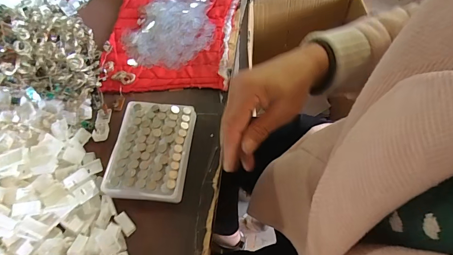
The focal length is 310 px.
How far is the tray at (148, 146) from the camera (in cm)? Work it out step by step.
Opposite edges: (157, 103), (140, 199)
Physical size ≈ 13.0 cm
Size in pixels = √((157 − 140)² + (199 − 103)²) = 97 px
Depth = focal length × physical size ÷ size in pixels = 310 × 13.0 ÷ 97 = 41.5 cm
